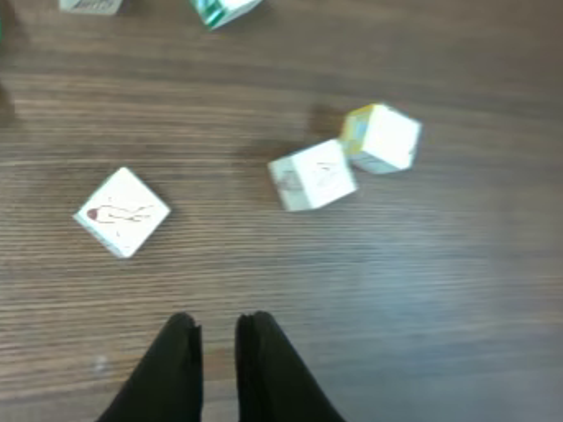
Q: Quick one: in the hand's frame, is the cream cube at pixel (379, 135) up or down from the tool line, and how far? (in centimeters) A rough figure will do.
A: 5 cm down.
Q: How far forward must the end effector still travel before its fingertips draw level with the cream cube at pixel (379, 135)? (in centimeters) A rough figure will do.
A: 20 cm.
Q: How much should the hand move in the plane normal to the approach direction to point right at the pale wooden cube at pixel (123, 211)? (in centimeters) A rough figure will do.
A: 5 cm left, 6 cm down.
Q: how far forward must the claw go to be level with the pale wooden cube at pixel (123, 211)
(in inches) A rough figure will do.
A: 5 in.
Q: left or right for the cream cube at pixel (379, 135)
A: Right.
